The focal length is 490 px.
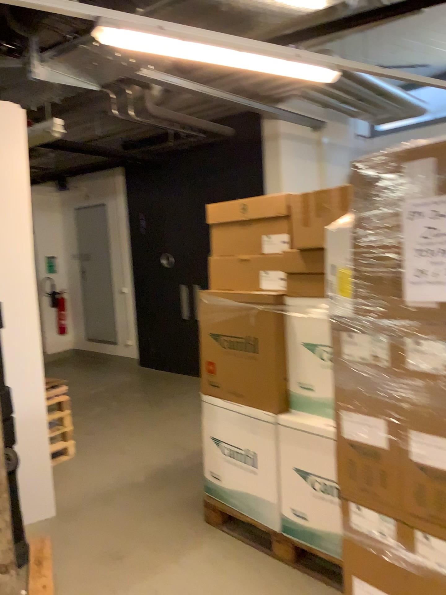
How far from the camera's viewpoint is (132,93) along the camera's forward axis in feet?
12.7

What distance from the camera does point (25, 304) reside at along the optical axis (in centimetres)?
296

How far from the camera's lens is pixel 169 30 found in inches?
99.3

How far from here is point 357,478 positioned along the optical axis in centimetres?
173

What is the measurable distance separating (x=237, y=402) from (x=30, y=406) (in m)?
1.32

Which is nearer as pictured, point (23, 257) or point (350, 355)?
point (350, 355)

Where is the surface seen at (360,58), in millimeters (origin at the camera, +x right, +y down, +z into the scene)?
(915, -1542, 3273)

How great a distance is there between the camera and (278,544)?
2.55 m

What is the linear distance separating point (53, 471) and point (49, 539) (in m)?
0.93

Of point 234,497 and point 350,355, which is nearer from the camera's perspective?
point 350,355

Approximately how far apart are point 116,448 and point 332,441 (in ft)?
7.97

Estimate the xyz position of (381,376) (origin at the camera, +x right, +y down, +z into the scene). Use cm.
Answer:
(51, 28, 160)

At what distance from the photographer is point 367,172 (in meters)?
1.55

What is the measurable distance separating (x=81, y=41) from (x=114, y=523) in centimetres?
285

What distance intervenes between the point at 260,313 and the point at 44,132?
262 centimetres

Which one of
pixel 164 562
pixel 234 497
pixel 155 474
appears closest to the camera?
pixel 164 562

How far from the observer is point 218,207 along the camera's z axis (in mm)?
2865

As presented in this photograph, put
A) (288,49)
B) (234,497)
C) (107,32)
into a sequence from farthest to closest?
(288,49)
(234,497)
(107,32)

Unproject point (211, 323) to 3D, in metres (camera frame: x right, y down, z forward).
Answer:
(-0.06, 0.18, 2.83)

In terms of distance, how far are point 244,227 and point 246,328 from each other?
559 mm

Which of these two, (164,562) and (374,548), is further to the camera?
(164,562)

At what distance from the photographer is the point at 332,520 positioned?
7.63 ft

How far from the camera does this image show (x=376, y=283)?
61.9 inches
